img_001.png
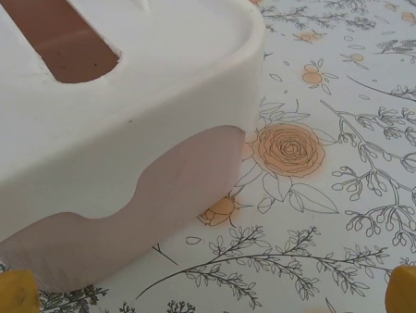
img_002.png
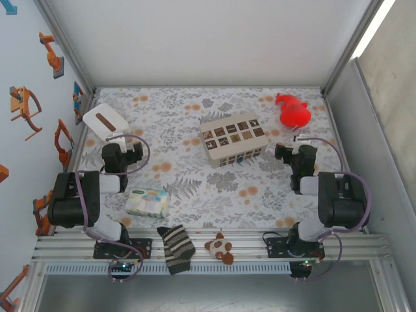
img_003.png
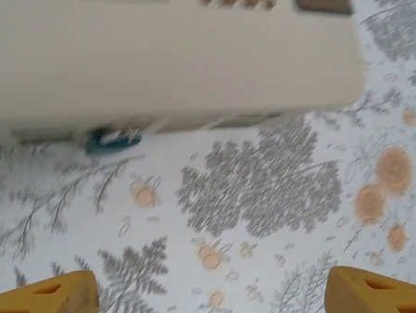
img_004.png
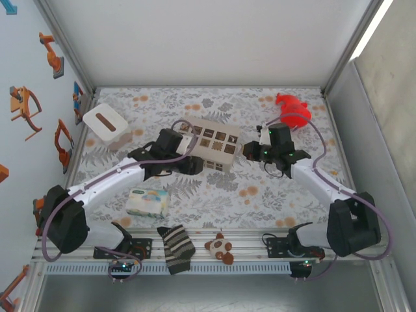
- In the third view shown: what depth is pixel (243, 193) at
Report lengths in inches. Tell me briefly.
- Roughly 9.8 inches.
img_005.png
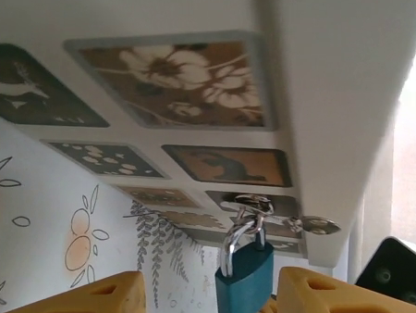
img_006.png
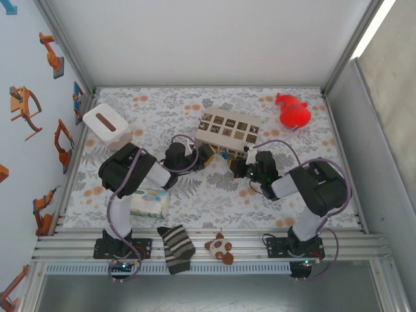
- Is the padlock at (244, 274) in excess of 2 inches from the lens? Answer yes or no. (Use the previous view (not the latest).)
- Yes
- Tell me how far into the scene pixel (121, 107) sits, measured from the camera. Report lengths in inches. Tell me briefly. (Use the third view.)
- It's 5.5 inches away.
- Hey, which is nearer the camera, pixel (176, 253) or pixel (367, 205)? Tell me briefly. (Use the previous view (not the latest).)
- Pixel (176, 253) is closest.
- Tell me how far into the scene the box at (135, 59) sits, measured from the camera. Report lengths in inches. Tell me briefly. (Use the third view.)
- It's 5.6 inches away.
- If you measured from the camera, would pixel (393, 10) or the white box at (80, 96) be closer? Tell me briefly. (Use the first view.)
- Closer: the white box at (80, 96)
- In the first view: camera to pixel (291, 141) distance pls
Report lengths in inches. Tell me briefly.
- About 8.3 inches from the camera.
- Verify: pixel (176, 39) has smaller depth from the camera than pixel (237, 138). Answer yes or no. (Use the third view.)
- Yes
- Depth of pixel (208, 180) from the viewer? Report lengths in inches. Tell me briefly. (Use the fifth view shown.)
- It's roughly 4.2 inches from the lens.
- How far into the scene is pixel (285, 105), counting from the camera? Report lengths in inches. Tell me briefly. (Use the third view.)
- The depth is 6.7 inches.
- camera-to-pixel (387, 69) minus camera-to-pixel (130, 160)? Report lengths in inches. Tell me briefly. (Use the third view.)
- Roughly 3.8 inches farther from the camera.
